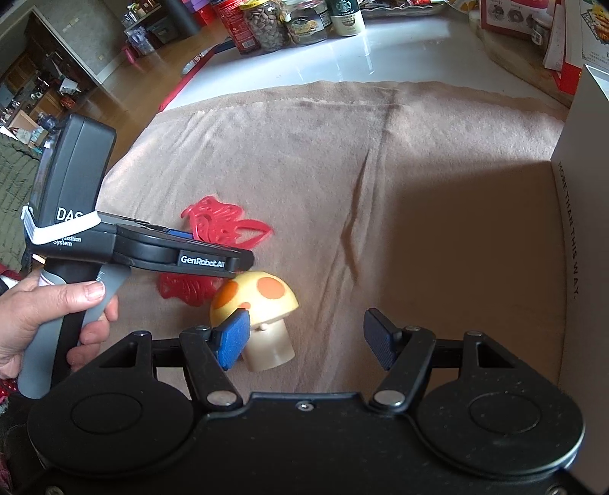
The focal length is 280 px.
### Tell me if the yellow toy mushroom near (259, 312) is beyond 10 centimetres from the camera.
Yes.

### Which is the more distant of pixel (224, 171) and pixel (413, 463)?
Pixel (224, 171).

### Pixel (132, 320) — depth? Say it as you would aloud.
Twenty-eight centimetres.

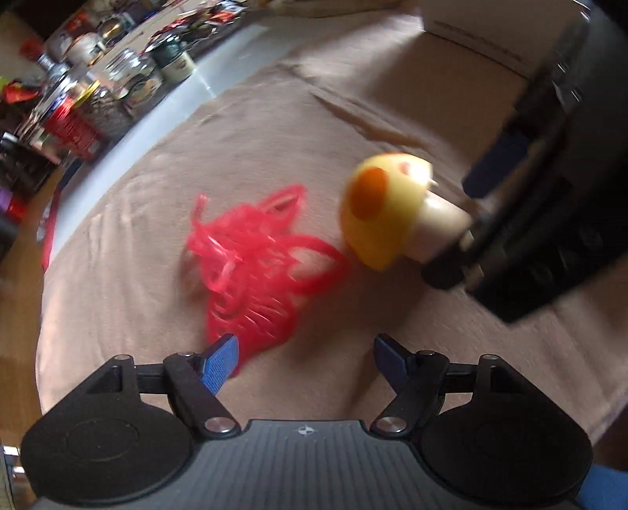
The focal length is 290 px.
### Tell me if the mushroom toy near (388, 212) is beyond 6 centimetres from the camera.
Yes.

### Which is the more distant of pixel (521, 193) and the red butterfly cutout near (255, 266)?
The red butterfly cutout near (255, 266).

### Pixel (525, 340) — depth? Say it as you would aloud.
Thirteen centimetres.

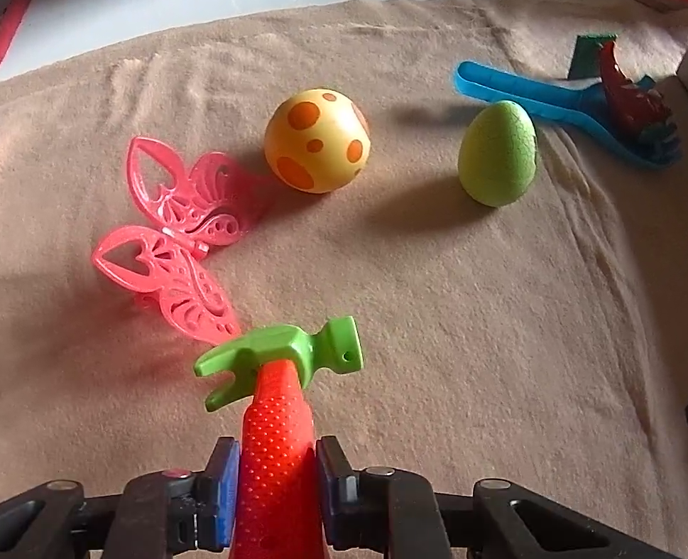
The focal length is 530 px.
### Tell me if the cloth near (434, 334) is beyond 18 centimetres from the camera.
Yes.

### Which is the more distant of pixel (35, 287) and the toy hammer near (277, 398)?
Pixel (35, 287).

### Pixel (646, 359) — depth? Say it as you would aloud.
Twenty-eight centimetres.

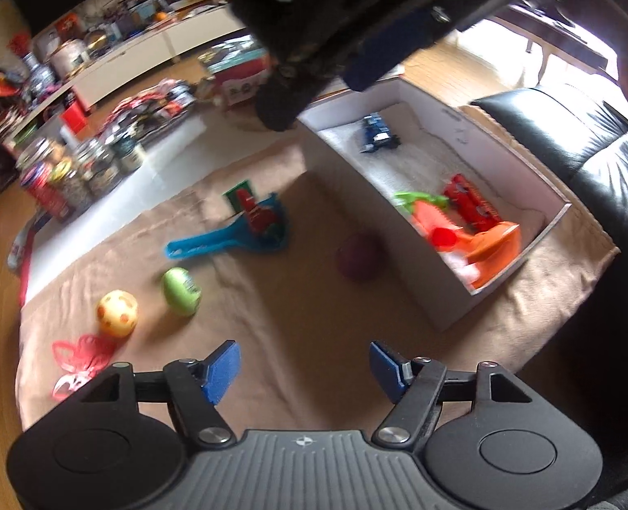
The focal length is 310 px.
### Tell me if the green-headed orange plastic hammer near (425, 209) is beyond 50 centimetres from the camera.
No.

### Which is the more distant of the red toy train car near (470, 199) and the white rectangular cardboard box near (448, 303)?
The red toy train car.

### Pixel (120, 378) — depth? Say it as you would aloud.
Seven centimetres.

